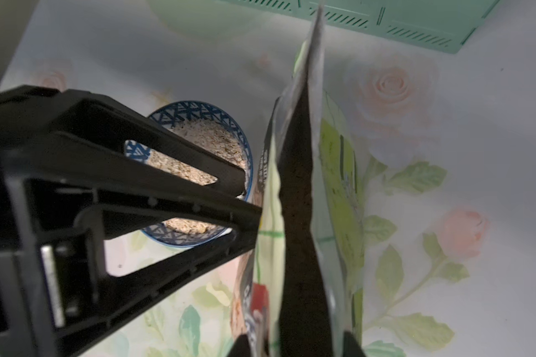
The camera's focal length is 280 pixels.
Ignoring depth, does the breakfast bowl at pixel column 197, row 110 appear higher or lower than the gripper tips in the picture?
higher
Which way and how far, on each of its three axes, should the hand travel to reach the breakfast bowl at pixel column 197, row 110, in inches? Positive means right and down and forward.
(-3.3, -1.1, 7.7)
